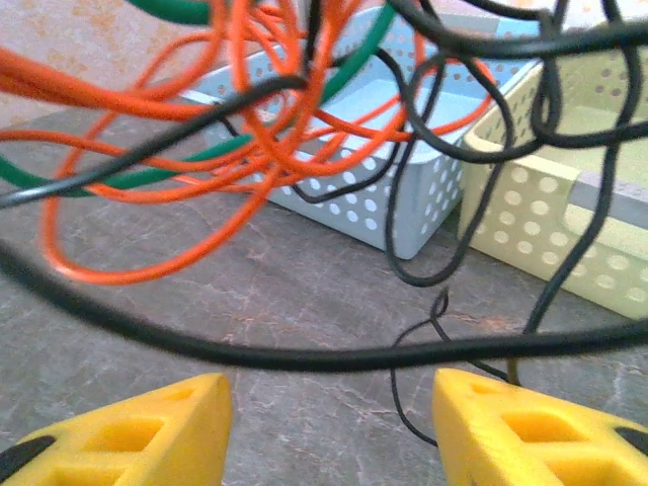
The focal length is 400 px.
Prompt: gripper goes 20 centimetres forward, fingertips short of the yellow basket located at (534, 222)? Write 1 for yes and 0 for no.
Response: 0

Prompt: which way from the blue basket located at (430, 191) is the gripper in the image, left or right?
Response: left

Prompt: For the blue basket located at (430, 191), the stationary target, which direction must the yellow basket located at (534, 222) be moved horizontally in the image?
Response: left

